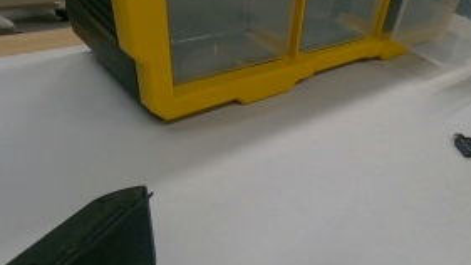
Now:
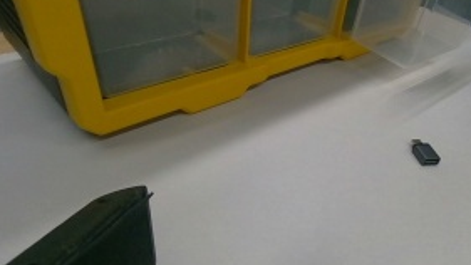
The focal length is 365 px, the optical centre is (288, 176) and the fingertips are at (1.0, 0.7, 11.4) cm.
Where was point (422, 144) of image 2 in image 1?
[465, 138]
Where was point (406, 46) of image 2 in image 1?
[441, 47]
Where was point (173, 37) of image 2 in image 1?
[227, 34]
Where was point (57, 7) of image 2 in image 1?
out of view
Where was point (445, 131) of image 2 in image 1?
out of view
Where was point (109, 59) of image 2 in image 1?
[179, 50]
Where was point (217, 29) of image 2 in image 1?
[266, 27]
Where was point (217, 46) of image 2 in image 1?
[268, 42]
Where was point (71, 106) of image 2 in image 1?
[144, 91]
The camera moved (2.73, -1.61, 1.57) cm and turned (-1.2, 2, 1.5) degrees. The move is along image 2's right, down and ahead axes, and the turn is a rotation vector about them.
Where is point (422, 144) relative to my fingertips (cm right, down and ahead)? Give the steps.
Match in image 1: (465, 138)
Lens distortion: small
Corrected for the turn = (465, 138) rotated by (1.2, -2, -1.5) degrees = (449, 127)
Parallax in x = 449 - 422 = 27 px
Pixels from centre = 449 - 288 = 161 px
Depth = (focal length * move right - pixels from centre * move ahead) / parallax = (365 * 2.73 - 161 * 1.57) / 27 = (996.45 - 252.77) / 27 = 743.68 / 27 = 27.5 cm
Right of the camera = (x - centre x) * depth / focal length = (422 - 288) * 27.5 / 365 = 10.1 cm
Down from the camera = (y - centre y) * depth / focal length = (144 - 176) * 27.5 / 365 = -2.4 cm
Offset = (right, down, depth) - fingertips = (10.1, -2.4, 27.5) - (1.0, 0.7, 11.4) = (9.1, -3.1, 16.1) cm
Between the fingers? no
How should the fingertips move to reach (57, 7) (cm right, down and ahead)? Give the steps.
Match in image 1: out of view, so can't triangulate
Estimated depth: about 17.8 cm
Right of the camera = (x - centre x) * depth / focal length = (57 - 288) * 17.8 / 365 = -11.3 cm
Down from the camera = (y - centre y) * depth / focal length = (7 - 176) * 17.8 / 365 = -8.2 cm
Offset = (right, down, depth) - fingertips = (-11.3, -8.2, 17.8) - (1.0, 0.7, 11.4) = (-12.3, -8.9, 6.4) cm
Between the fingers? no
